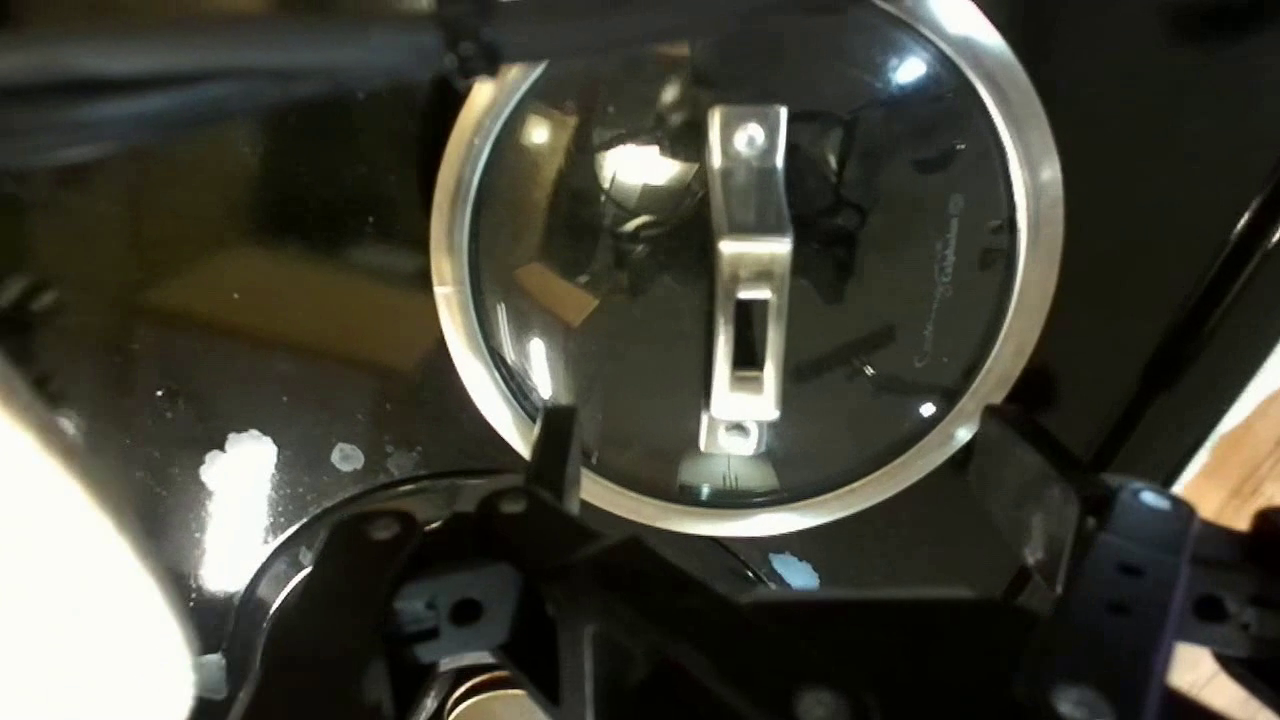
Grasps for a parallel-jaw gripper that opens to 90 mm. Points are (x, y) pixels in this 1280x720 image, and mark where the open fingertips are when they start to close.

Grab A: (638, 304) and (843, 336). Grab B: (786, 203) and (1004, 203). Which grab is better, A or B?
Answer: A

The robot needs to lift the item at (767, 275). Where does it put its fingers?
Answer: [[670, 251], [820, 249]]

